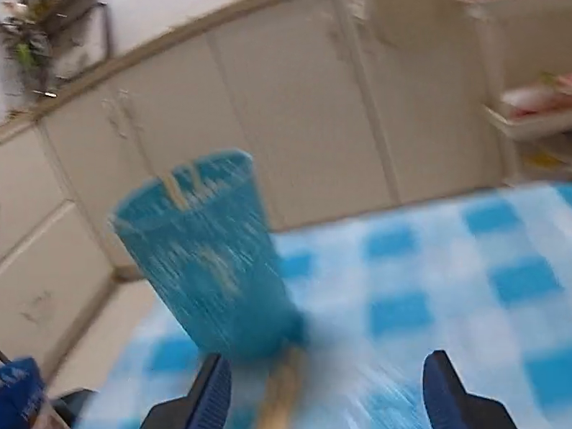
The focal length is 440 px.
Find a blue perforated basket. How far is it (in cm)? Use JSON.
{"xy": [210, 261], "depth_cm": 32.8}
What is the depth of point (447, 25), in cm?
97.4
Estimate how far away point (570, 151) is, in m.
1.000
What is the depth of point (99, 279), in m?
1.541
